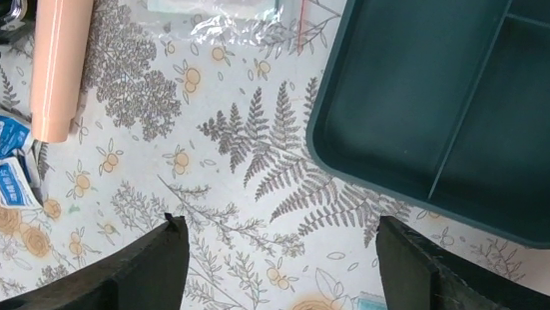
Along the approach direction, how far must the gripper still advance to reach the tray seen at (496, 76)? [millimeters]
113 millimeters
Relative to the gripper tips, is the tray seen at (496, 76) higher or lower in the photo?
higher
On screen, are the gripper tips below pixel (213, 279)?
no
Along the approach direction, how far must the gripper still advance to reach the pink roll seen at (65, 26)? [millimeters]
174 millimeters
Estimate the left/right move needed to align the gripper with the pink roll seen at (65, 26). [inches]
left: 6 inches
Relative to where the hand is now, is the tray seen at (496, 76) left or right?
right
